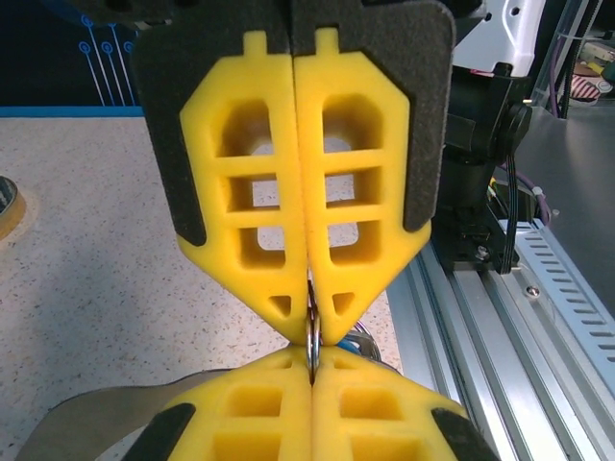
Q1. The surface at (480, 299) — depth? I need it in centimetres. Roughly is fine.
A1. Approximately 31 cm.

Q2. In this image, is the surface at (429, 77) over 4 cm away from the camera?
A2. Yes.

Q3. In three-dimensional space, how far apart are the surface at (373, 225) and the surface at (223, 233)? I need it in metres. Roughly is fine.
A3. They're about 0.03 m apart.

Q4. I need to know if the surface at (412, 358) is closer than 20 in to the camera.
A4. Yes.

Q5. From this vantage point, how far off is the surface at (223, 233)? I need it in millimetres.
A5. 73 mm.

